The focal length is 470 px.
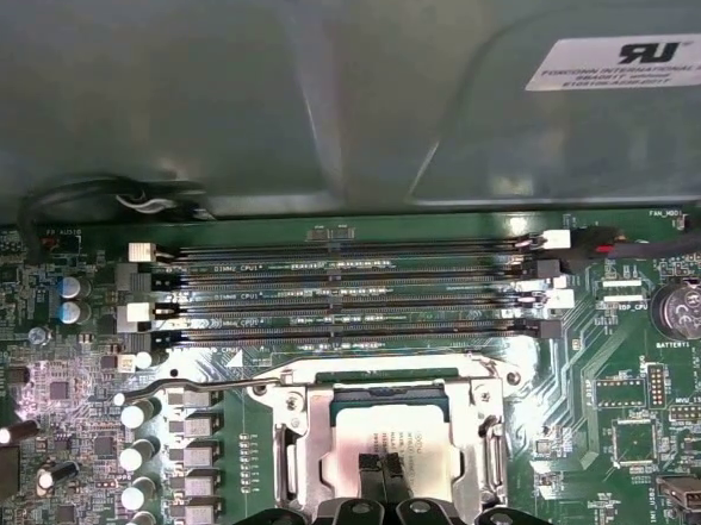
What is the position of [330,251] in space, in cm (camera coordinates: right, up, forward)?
(-0.7, 0.4, 17.7)

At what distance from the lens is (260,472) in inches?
6.71

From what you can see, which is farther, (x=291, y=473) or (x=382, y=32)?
(x=291, y=473)

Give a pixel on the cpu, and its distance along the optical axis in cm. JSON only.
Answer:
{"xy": [398, 432], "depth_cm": 16.4}

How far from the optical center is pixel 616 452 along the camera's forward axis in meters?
0.170

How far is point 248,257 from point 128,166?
2.29 inches

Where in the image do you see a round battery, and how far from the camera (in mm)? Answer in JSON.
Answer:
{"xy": [681, 308], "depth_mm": 169}

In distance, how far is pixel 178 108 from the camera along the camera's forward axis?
9.1cm

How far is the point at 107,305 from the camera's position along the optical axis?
0.177m

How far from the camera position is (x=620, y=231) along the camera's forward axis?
15.7 cm

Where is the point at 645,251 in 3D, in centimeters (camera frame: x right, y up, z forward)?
(8.7, 0.3, 13.6)

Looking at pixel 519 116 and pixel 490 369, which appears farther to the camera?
pixel 490 369

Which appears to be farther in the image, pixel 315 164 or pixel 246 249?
pixel 246 249

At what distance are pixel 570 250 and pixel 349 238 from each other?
0.077m

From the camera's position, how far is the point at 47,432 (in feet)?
0.567

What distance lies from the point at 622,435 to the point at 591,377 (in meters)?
0.024

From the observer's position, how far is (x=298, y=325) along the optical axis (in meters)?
0.175

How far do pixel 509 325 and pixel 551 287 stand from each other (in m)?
0.022

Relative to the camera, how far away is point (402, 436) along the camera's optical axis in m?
0.164

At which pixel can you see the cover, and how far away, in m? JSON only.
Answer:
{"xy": [314, 445], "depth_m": 0.164}
